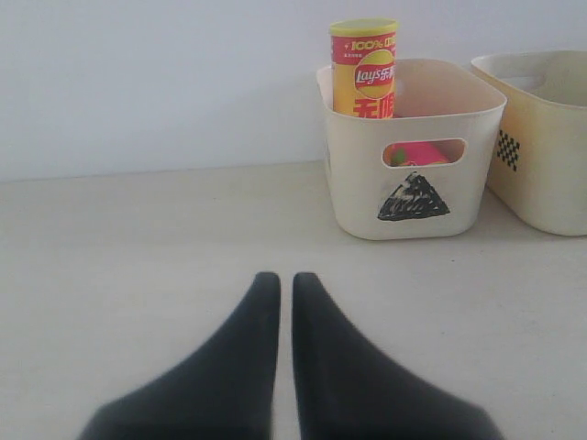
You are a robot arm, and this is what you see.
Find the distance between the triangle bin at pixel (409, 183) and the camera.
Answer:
around 0.447 meters
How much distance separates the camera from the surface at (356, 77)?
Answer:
around 0.491 meters
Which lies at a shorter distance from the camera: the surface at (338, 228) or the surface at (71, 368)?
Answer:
the surface at (71, 368)
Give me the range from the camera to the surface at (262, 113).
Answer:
around 0.659 meters
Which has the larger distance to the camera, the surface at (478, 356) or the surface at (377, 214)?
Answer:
the surface at (377, 214)
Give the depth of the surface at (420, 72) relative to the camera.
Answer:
around 0.625 meters
